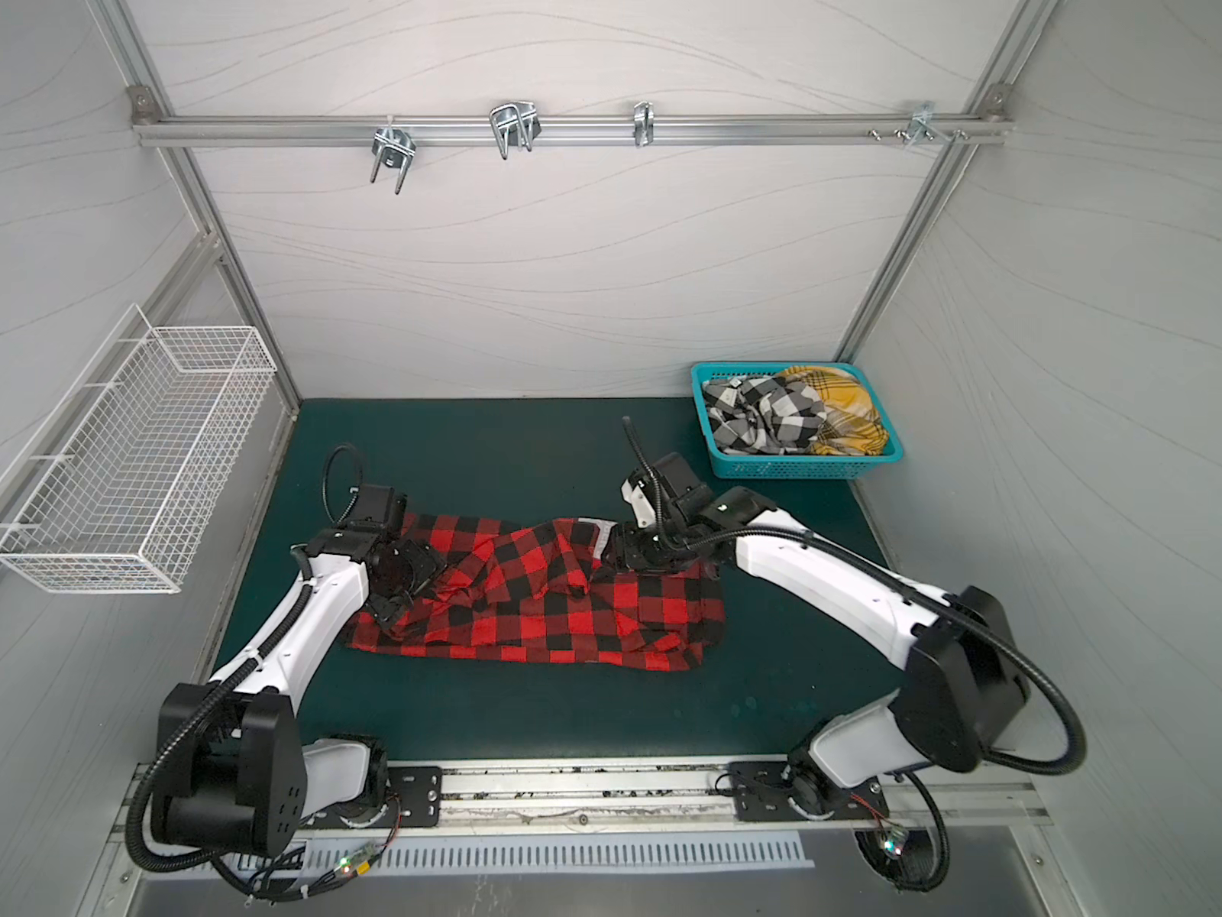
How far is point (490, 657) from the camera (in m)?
0.87
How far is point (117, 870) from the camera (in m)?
0.70
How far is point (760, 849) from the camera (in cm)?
71.8
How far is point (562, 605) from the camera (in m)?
0.91
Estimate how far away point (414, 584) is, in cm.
76.6
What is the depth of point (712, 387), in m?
1.17
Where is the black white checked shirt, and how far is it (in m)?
(750, 414), 1.116 m
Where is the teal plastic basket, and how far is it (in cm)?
(791, 421), 106.6 cm
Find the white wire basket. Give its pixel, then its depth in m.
(120, 488), 0.697 m
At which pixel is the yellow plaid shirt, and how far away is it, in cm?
(851, 424), 105.3 cm
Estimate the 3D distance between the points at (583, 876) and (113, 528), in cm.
71.3
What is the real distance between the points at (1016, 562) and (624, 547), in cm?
55.7
